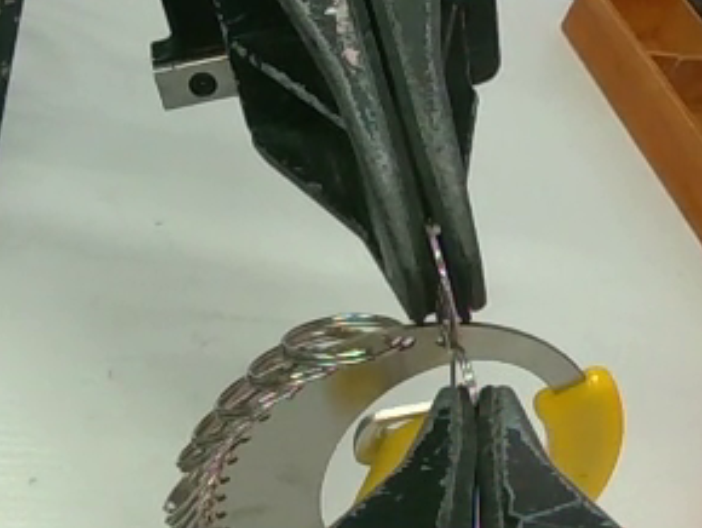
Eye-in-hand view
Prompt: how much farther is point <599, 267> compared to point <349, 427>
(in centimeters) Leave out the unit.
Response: 39.5

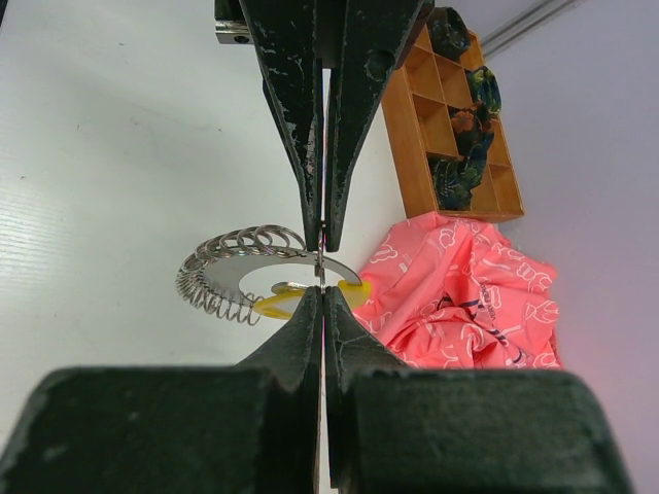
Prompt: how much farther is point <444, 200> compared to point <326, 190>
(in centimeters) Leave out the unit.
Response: 38.2

